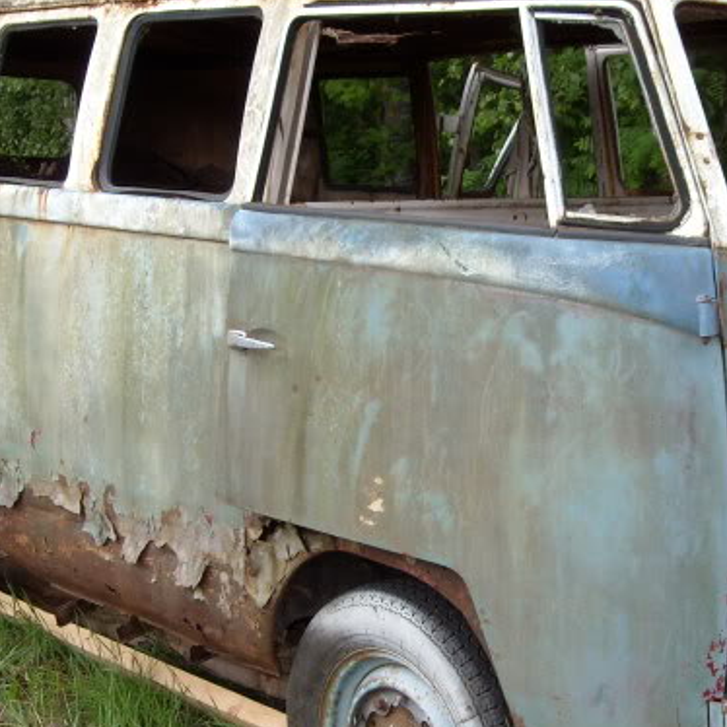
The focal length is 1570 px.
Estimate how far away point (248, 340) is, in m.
2.982
